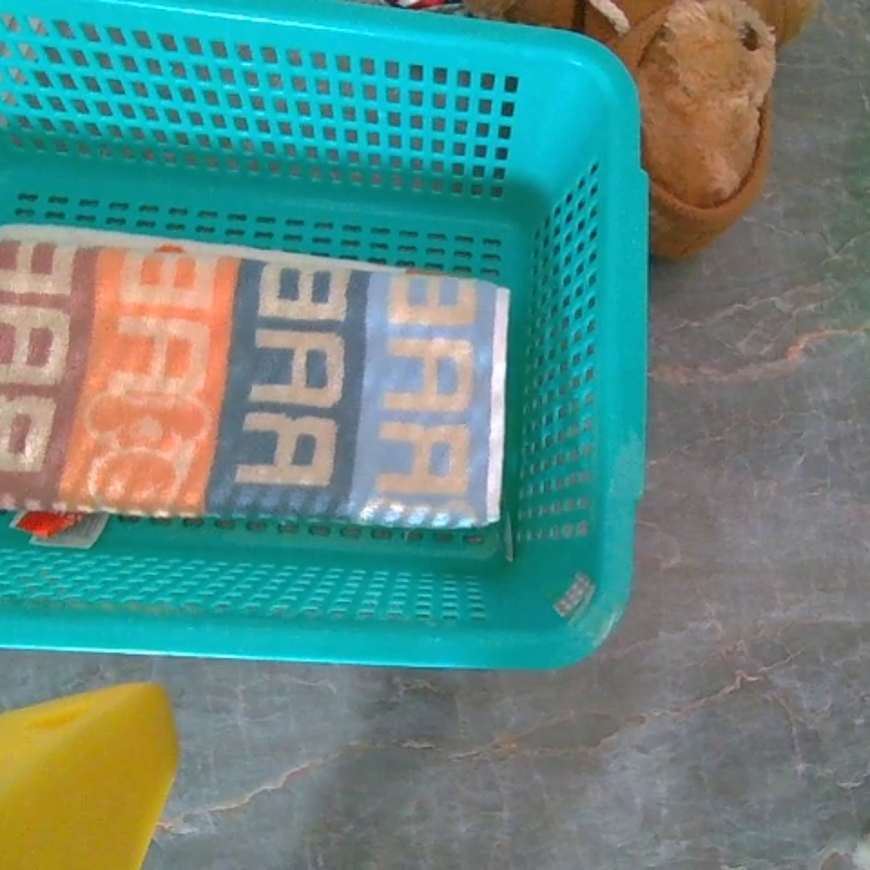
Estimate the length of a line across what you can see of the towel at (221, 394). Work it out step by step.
Real size ≈ 12.7 cm
Endpoints: (216, 516), (228, 248)
Size in pixels = √((228 − 216)² + (516 − 248)²) = 268 px
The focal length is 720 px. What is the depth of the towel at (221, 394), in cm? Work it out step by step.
Distance from the camera = focal length × real size / size in pixels = 720 × 12.7 / 268 = 34.1 cm
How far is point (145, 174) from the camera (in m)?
0.37
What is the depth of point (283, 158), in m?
0.36
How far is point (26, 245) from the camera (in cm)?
31.8
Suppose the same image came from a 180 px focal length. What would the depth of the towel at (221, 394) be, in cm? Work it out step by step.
Distance from the camera = focal length × real size / size in pixels = 180 × 12.7 / 268 = 8.5 cm
